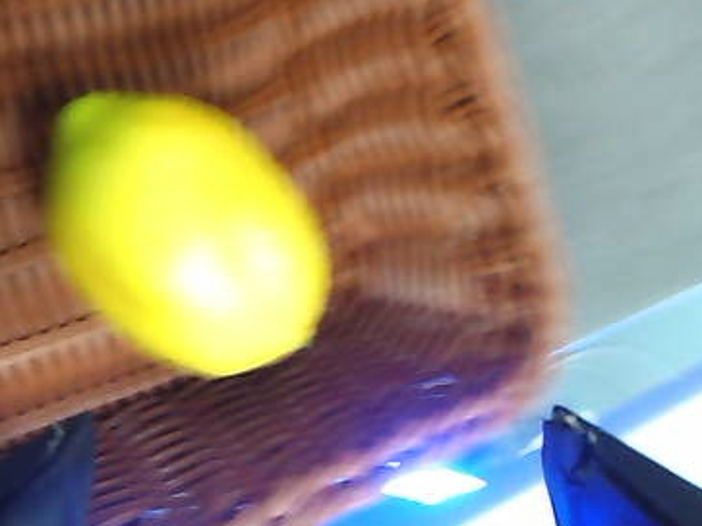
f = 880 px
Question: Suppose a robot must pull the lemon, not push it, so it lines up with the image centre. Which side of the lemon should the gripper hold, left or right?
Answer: right

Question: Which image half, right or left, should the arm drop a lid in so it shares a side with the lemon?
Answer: left

